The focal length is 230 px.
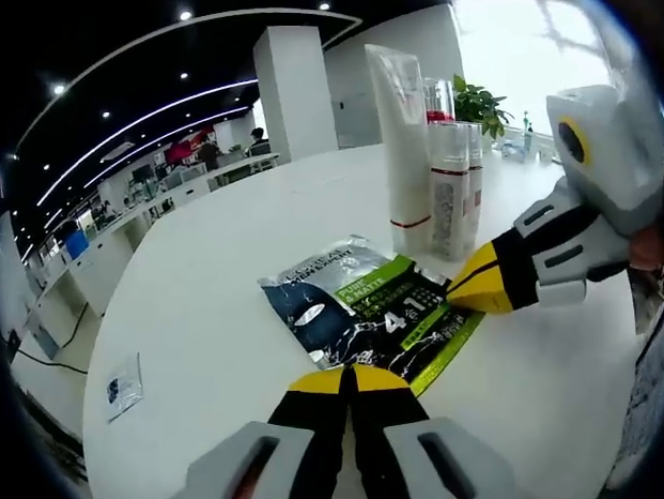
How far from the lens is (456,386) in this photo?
0.091 metres

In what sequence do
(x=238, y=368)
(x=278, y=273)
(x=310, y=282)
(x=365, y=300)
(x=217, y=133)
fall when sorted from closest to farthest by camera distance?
(x=238, y=368), (x=365, y=300), (x=310, y=282), (x=278, y=273), (x=217, y=133)

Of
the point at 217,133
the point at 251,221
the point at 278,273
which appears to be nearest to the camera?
the point at 278,273

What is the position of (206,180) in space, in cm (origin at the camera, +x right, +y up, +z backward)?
(-118.9, 66.4, -183.8)

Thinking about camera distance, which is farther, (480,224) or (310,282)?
(480,224)

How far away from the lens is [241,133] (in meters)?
4.565

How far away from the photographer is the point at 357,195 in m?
0.381

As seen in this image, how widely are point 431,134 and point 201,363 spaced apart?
9.70 inches

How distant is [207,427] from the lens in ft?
0.288

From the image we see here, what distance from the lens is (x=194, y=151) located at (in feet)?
11.252

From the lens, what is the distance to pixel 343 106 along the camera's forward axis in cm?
286.7

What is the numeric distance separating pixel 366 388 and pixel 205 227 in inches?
17.36

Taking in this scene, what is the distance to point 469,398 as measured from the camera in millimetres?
82

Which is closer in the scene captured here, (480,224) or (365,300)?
(365,300)

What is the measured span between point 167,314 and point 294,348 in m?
0.162

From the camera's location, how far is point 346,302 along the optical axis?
0.159 metres

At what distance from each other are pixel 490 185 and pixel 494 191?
33mm

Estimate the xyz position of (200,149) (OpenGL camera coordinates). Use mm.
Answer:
(-2279, 1745, -3142)

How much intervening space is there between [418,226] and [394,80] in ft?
0.412

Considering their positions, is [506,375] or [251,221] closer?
[506,375]

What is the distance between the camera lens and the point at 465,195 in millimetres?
159

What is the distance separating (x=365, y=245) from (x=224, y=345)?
0.522ft

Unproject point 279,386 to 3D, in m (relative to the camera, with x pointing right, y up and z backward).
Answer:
(-0.032, -0.080, -0.113)
